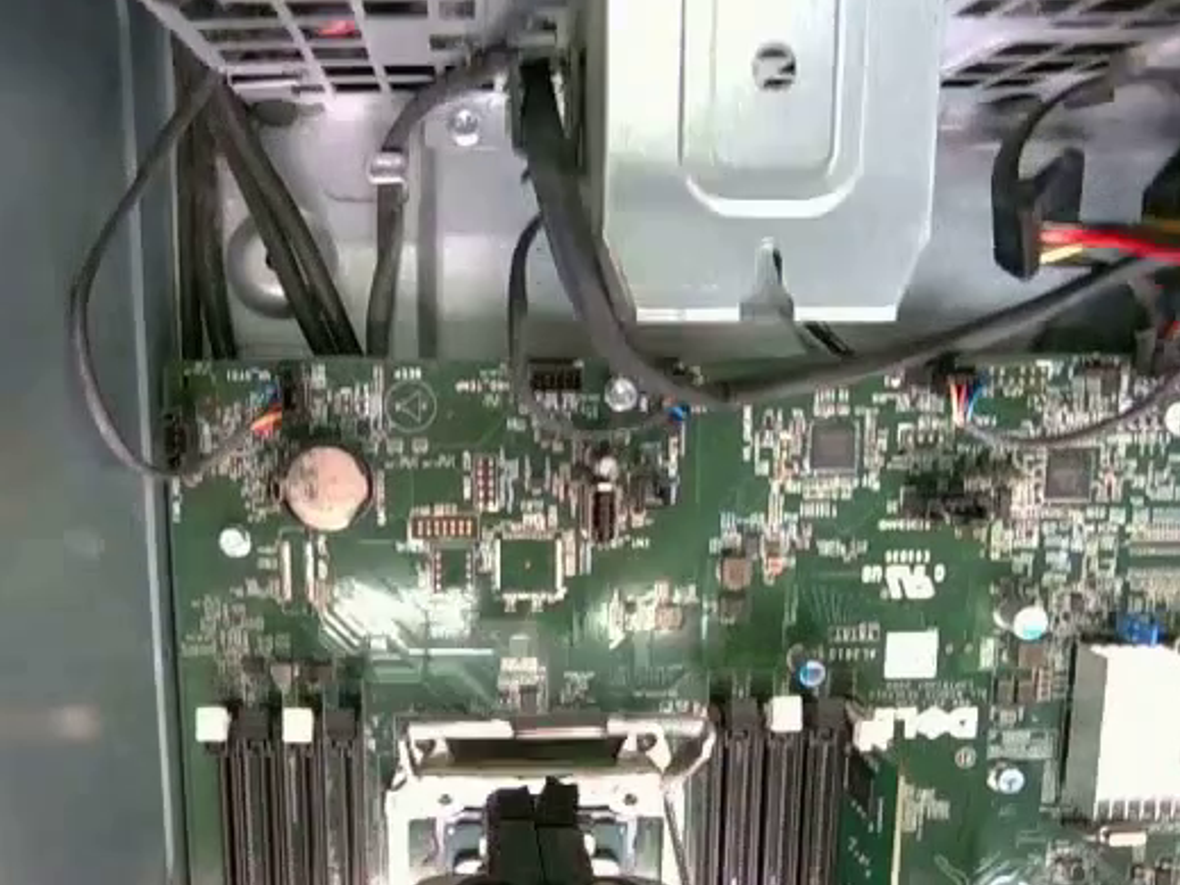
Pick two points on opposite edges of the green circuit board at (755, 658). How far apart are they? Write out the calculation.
Real span ≈ 22.4 cm
Edge pixels: (179, 646), (1072, 665)
Apparent span = √((1072 − 179)² + (665 − 646)²) = 893 px
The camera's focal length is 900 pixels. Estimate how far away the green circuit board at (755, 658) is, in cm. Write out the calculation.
Depth = focal length × real span ÷ apparent span = 900 × 22.4 ÷ 893 = 22.6 cm
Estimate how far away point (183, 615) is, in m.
0.224
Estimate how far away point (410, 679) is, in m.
0.225
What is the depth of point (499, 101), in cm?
21.6
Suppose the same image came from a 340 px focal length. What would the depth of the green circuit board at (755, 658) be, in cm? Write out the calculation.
Depth = focal length × real span ÷ apparent span = 340 × 22.4 ÷ 893 = 8.5 cm
